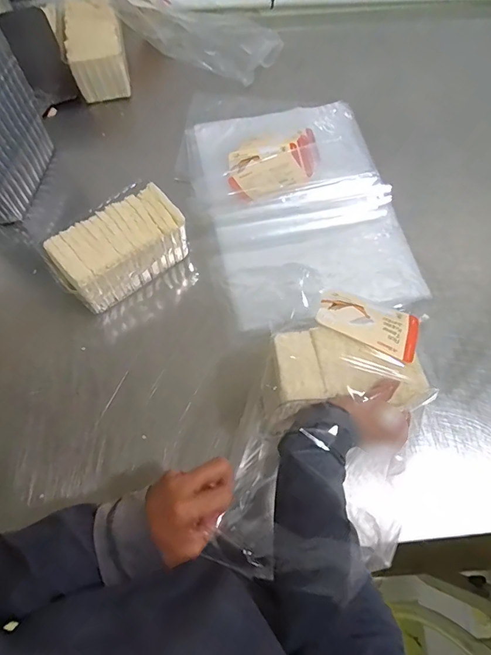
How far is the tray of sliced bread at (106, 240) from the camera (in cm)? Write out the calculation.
Opposite edges: (61, 283), (179, 208)
True size ≈ 22.5 cm
Size in pixels = √((179 − 61)² + (283 − 208)²) = 140 px
Focal length ≈ 410 px
Distance = focal length × true size ÷ size in pixels = 410 × 22.5 ÷ 140 = 65.9 cm
